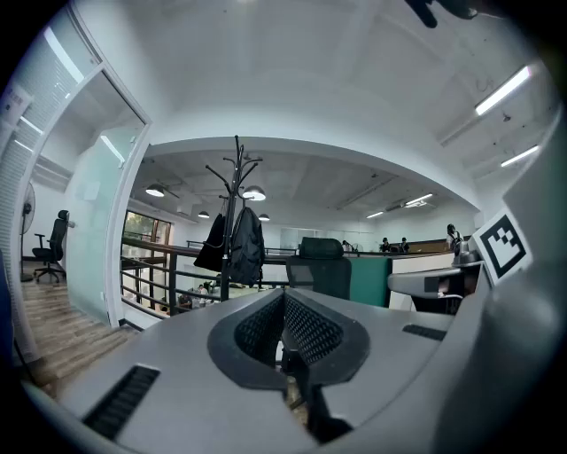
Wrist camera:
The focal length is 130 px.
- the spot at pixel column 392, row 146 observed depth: 1.4 m
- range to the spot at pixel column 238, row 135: 1.2 m
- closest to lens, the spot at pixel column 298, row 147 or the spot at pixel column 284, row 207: the spot at pixel column 298, row 147
